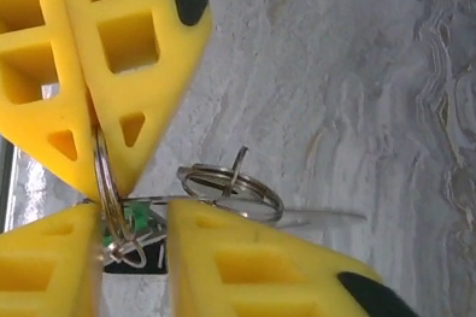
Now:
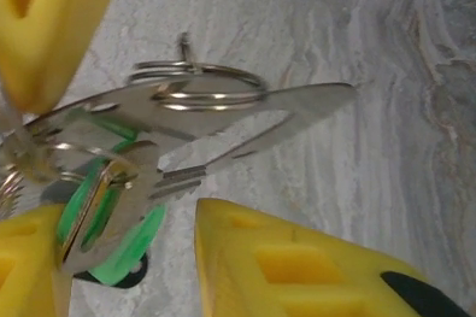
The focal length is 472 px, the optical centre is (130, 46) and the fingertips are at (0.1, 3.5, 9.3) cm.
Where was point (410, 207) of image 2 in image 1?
[420, 280]
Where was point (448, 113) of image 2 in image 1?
[467, 196]
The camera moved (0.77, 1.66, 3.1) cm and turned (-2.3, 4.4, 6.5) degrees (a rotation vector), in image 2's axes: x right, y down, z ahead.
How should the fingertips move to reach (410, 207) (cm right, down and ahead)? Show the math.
Same point in image 1: (420, 280)
Lens distortion: small
With the camera's turn undone = (420, 280) rotated by (2.3, -4.4, -6.5) degrees = (390, 217)
Shift in x = 390 - 410 = -20 px
Pixels from centre = 390 - 130 = 260 px
Depth = (focal length * move right - pixels from centre * move ahead) / shift = (472 * 0.77 - 260 * 3.1) / (-20) = (363.44 - 806) / (-20) = -442.56 / (-20) = 22.1 cm
Right of the camera: about 13.3 cm
Down from the camera: about 7.7 cm
Offset = (right, down, depth) - fingertips = (13.3, 7.7, 22.1) - (0.1, 3.5, 9.3) = (13.2, 4.2, 12.8) cm
If I closed now, would that point be between the fingertips? no
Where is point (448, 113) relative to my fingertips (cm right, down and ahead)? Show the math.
Same point in image 1: (467, 196)
Lens distortion: small
With the camera's turn undone = (467, 196) rotated by (2.3, -4.4, -6.5) degrees = (425, 134)
Shift in x = 425 - 448 = -23 px
Pixels from centre = 425 - 130 = 295 px
Depth = (focal length * move right - pixels from centre * move ahead) / shift = (472 * 0.77 - 295 * 3.1) / (-23) = (363.44 - 914.5) / (-23) = -551.06 / (-23) = 24.0 cm
Right of the camera: about 16.4 cm
Down from the camera: about 3.5 cm
Offset = (right, down, depth) - fingertips = (16.4, 3.5, 24.0) - (0.1, 3.5, 9.3) = (16.3, 0.0, 14.7) cm
If I closed now, would that point be between the fingertips? no
